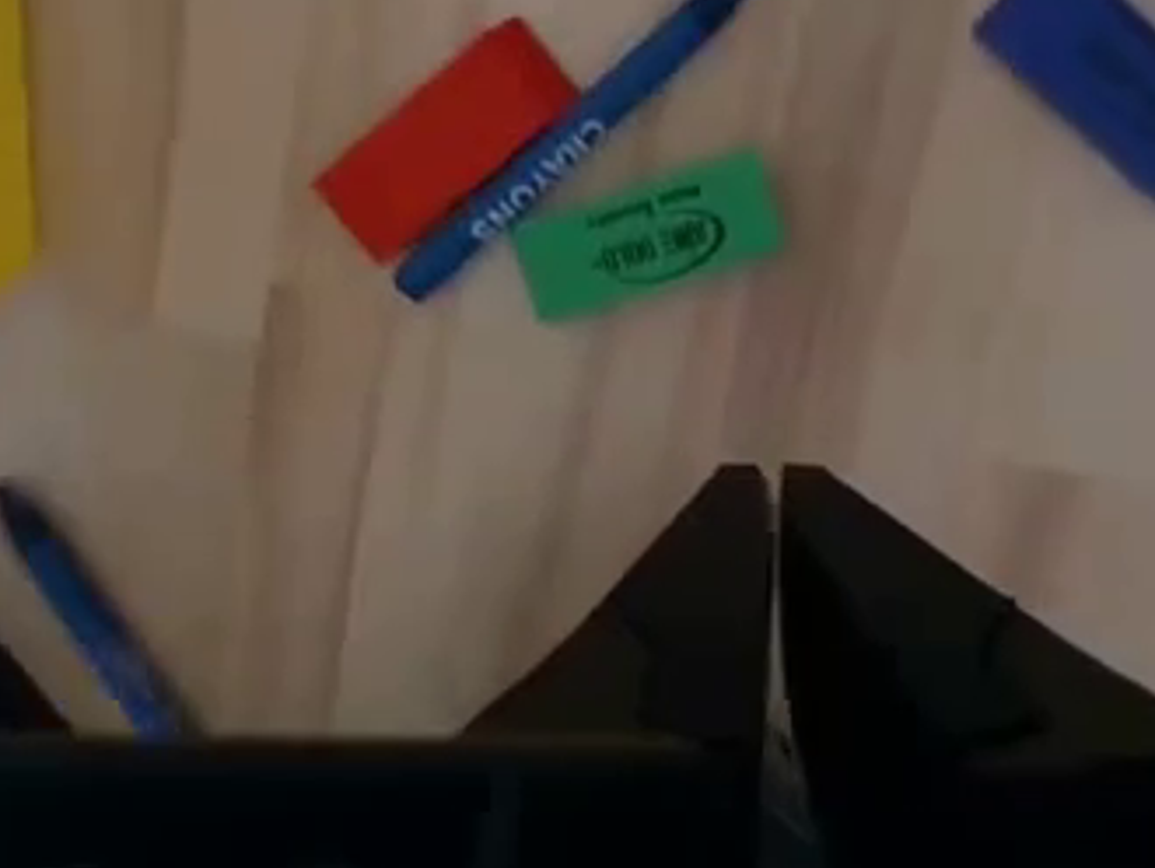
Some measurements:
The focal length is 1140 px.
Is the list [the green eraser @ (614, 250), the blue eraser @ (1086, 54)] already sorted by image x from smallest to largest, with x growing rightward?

yes

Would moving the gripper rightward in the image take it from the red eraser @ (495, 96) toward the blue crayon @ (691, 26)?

yes

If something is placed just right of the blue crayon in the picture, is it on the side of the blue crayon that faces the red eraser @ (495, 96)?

no

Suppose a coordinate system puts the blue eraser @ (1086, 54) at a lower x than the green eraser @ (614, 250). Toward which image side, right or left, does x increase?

left

